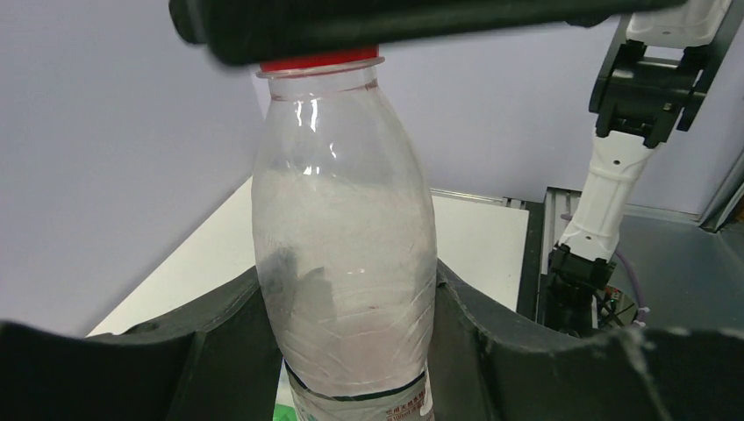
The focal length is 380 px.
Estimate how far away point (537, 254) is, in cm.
72.6
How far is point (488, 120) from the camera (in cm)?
80.7
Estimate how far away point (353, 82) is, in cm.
8.8
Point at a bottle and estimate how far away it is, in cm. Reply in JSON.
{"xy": [345, 236], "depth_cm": 9.3}
